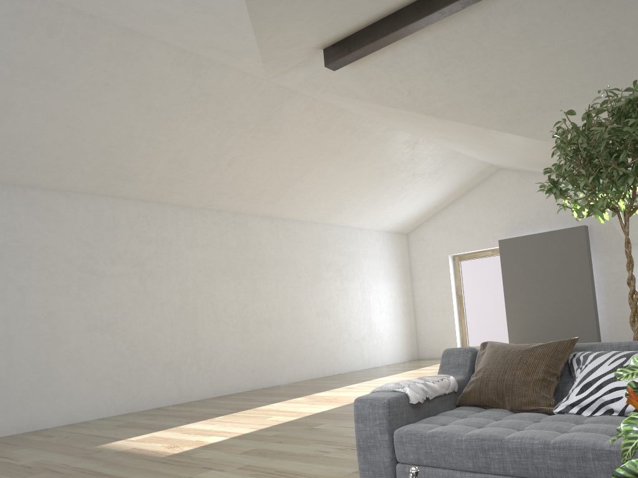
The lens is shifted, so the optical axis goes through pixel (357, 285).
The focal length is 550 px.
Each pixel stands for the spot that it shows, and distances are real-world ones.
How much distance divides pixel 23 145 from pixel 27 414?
291 cm

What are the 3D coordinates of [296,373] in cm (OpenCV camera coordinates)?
(-102, 148, 925)

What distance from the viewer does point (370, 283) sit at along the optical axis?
11.1 m

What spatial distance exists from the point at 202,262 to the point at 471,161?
5187 millimetres

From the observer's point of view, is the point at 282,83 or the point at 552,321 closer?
the point at 282,83

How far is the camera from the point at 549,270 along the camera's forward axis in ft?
32.6

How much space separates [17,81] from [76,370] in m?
3.25

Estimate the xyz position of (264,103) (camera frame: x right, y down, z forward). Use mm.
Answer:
(-1099, -2156, 6551)

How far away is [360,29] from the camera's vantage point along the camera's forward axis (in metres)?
5.25

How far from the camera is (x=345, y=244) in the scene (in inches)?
417

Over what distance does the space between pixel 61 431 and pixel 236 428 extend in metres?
2.22

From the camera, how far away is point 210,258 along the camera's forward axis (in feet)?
26.9

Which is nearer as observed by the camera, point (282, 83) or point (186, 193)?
point (282, 83)

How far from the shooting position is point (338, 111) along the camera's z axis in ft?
23.7

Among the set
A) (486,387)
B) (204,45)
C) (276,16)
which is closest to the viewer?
(486,387)

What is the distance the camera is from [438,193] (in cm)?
1089

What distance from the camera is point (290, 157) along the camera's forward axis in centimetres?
781

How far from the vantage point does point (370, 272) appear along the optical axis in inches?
437

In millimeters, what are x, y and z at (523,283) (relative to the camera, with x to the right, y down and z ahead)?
(3082, -25, 10241)

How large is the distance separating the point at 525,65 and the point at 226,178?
4195mm

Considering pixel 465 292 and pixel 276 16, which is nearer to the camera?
pixel 276 16

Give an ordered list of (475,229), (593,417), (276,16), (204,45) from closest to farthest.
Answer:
(593,417) → (276,16) → (204,45) → (475,229)

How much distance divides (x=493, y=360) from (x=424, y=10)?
3437mm
